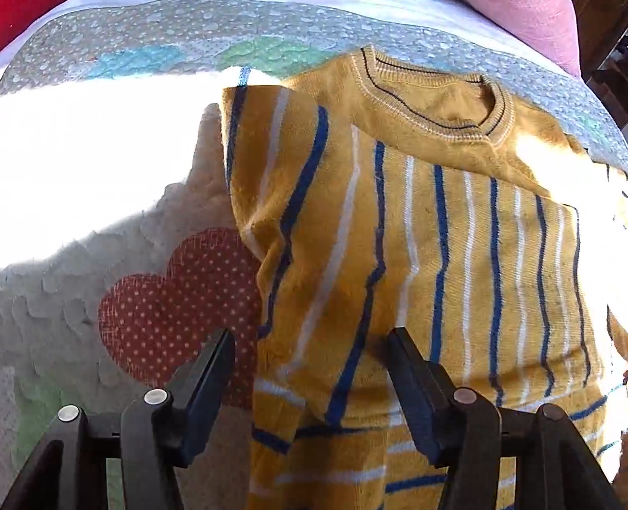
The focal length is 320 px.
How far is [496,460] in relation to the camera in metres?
0.050

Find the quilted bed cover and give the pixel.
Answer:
(28, 291)

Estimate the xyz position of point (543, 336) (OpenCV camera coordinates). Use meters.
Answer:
(0.134, 0.048, 0.146)

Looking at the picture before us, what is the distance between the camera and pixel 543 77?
31.0 cm

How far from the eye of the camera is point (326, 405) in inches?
4.65

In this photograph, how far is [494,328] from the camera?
0.146m

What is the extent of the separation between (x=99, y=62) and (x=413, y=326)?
31.9cm

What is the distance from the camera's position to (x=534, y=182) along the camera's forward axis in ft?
0.629

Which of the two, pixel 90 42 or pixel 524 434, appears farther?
pixel 90 42

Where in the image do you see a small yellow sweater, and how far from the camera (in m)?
(440, 239), 0.156 m

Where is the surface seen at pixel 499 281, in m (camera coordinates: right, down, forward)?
(0.103, 0.015, 0.154)

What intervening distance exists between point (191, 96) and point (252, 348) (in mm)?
174

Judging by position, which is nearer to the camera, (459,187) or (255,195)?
(255,195)

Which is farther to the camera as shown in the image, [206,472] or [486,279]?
[486,279]

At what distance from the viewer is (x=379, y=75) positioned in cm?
21.3

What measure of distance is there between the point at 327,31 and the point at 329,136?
0.588 ft

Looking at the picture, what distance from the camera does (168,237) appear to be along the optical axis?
0.154 meters

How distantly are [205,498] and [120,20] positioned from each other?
39.8cm

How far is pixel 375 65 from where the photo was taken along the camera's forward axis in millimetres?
211
